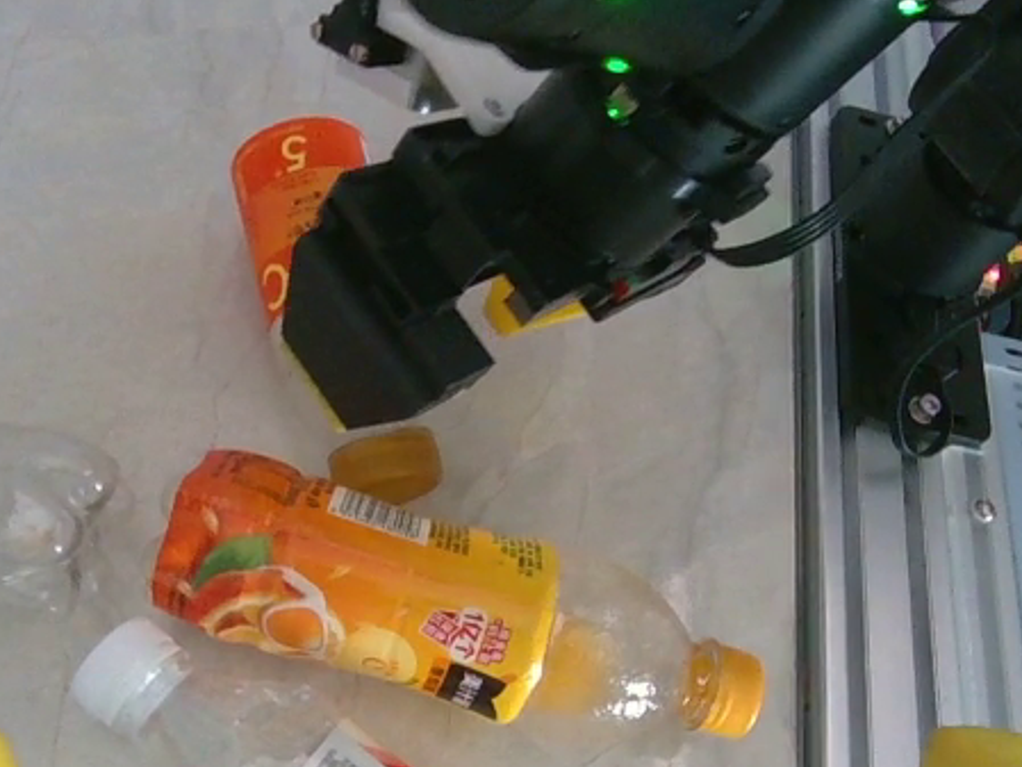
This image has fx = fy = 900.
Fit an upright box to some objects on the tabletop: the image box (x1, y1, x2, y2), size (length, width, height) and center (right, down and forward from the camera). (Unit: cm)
- orange juice bottle: [153, 451, 765, 737], [19.7, 6.6, 6.3], [-1.5, 7.9, 30.0] cm

